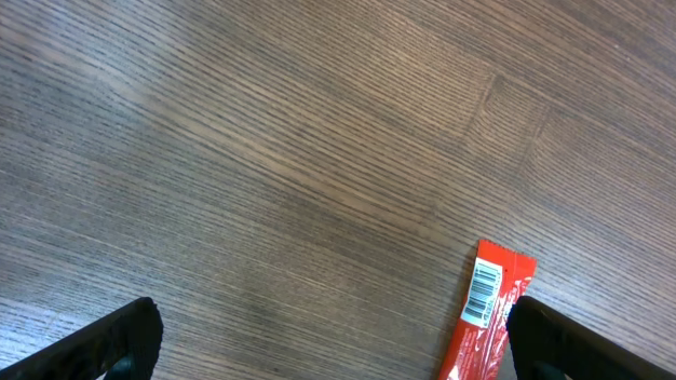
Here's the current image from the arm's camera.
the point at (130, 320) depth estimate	0.081 meters
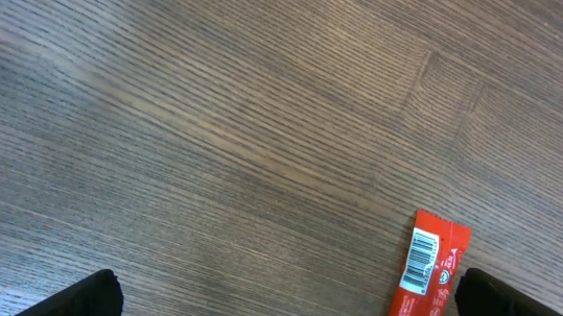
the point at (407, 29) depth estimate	0.177 meters
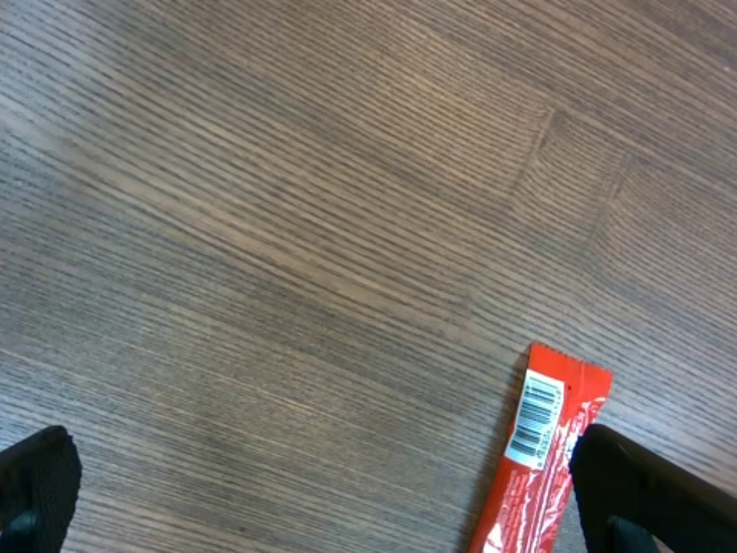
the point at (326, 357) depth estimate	0.169 meters
